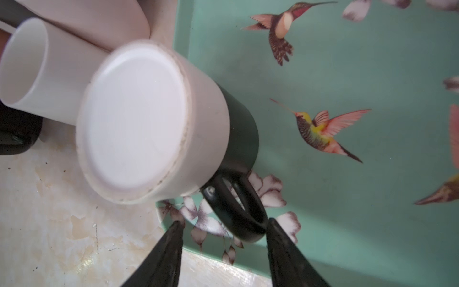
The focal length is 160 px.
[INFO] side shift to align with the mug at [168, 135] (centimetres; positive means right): -2.1
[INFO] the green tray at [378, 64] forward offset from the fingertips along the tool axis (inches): 2.9
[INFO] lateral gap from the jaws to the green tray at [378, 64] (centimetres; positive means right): +12.4
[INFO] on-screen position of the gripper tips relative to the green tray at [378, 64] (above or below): below
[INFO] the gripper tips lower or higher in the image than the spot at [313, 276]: higher
